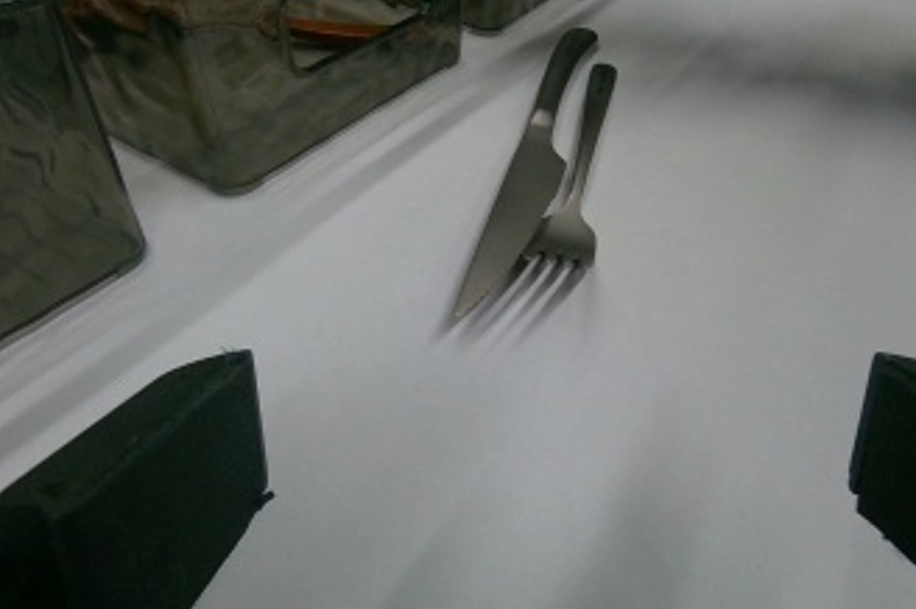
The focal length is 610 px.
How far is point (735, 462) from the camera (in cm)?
16.3
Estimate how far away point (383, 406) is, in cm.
16.3
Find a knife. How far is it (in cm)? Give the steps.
Pixel: (537, 169)
Endpoints: (510, 168), (559, 187)
Apparent size = √((559 - 510)² + (187 - 168)²) = 53 px
Actual size ≈ 2.0 cm
Distance from the camera = focal length × actual size / apparent size = 610 × 2.0 / 53 = 23.0 cm
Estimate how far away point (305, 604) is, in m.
0.127
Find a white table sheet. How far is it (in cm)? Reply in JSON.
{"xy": [565, 501], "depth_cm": 15.0}
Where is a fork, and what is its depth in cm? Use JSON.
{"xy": [562, 241], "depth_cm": 21.2}
